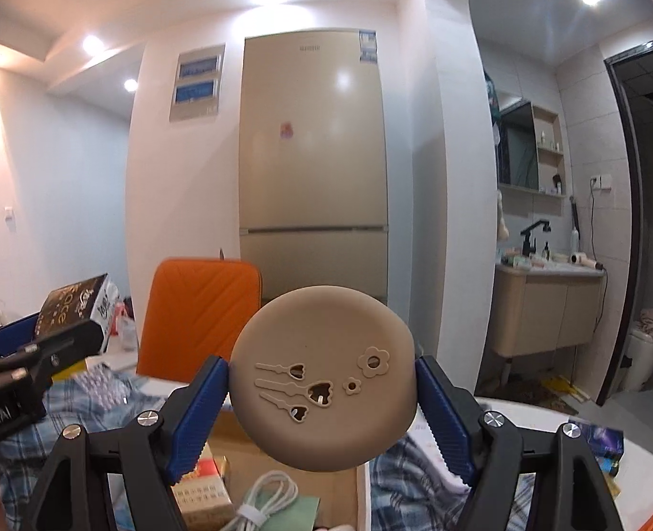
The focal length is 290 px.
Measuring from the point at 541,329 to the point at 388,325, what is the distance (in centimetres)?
143.4

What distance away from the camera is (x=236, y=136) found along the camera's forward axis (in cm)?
143.0

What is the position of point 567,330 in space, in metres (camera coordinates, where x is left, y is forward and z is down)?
(-1.256, 1.111, 0.315)

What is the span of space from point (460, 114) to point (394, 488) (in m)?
1.244

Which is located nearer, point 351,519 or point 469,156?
point 351,519

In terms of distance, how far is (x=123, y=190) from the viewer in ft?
9.078

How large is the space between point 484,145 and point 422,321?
0.860m

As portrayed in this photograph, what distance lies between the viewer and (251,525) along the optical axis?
0.513 feet

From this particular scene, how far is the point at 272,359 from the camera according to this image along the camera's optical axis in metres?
0.112

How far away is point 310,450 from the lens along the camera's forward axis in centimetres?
9.1

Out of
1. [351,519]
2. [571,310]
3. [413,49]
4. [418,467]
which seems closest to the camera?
[351,519]

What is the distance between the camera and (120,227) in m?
2.768

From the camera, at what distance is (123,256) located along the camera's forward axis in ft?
9.283

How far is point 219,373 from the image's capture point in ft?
0.335

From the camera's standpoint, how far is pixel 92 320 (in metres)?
0.124

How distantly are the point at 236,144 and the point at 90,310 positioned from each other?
151.0 centimetres

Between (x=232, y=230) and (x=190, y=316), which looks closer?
(x=190, y=316)

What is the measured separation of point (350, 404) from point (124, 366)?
7.526 feet

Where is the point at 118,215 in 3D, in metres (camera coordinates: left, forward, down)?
(2.377, 2.724, -0.605)

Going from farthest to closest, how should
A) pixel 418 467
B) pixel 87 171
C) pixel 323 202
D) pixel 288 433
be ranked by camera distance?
1. pixel 87 171
2. pixel 323 202
3. pixel 418 467
4. pixel 288 433

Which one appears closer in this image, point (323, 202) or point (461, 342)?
point (323, 202)

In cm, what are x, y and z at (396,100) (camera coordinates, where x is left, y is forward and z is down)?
(-39.3, 142.5, -92.5)

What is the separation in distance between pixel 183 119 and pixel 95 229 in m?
1.949
